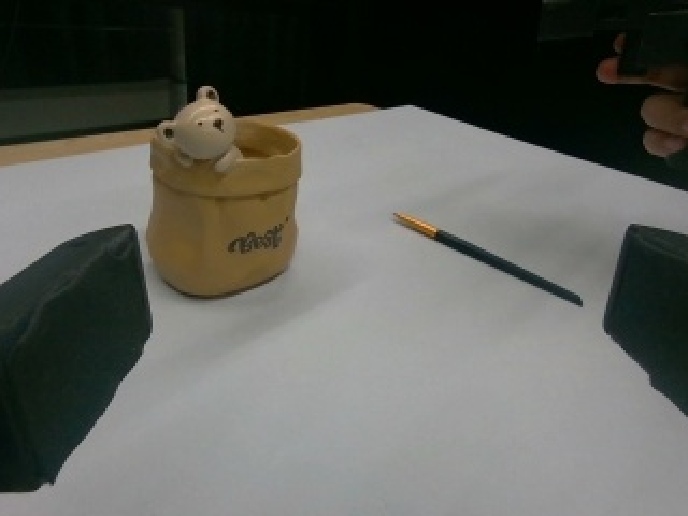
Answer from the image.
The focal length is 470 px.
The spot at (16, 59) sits 161 centimeters from the camera.
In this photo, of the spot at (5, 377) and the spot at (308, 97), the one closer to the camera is the spot at (5, 377).
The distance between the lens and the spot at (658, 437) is 21 centimeters.
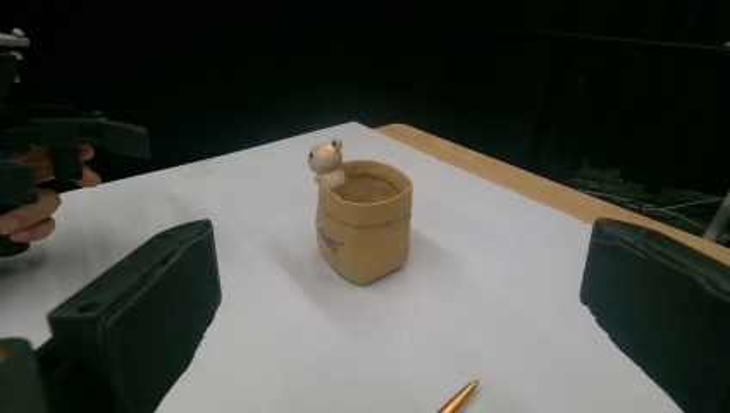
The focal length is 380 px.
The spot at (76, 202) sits 41 centimeters from the camera.
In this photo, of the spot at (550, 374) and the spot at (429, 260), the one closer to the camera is the spot at (550, 374).
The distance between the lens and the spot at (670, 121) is 165 centimeters.
